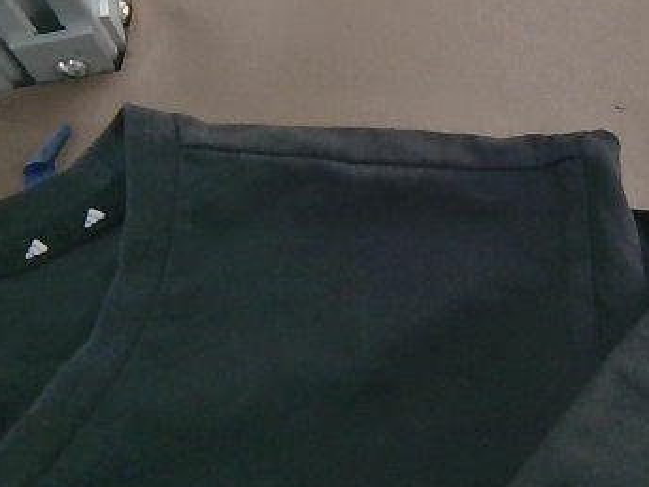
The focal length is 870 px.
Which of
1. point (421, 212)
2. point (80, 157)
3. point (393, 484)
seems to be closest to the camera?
point (393, 484)

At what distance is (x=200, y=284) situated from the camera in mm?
261

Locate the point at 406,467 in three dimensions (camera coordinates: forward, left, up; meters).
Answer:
(0.235, -0.022, -0.059)

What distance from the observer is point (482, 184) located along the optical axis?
0.849ft

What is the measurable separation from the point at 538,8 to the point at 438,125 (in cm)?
5.7

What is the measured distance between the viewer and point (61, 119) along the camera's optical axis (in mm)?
289

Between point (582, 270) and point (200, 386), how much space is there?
0.362 feet

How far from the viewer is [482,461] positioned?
0.23m

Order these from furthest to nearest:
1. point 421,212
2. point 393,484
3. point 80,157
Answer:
point 80,157, point 421,212, point 393,484

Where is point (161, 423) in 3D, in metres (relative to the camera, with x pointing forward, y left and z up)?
(0.248, 0.044, -0.049)

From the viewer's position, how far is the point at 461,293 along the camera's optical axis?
9.81 inches

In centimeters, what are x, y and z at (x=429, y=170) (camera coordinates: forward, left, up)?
(26.2, -3.2, 2.2)

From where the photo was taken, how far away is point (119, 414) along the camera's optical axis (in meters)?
0.25

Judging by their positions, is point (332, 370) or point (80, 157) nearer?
point (332, 370)

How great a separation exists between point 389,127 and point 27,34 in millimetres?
114

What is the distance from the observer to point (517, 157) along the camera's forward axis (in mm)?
259

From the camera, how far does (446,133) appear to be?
276 mm

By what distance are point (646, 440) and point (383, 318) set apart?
0.255ft

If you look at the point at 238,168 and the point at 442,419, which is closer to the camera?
the point at 442,419

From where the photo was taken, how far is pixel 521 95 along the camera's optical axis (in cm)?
27.7

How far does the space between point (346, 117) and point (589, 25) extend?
89 millimetres

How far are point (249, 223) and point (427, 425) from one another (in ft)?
0.26
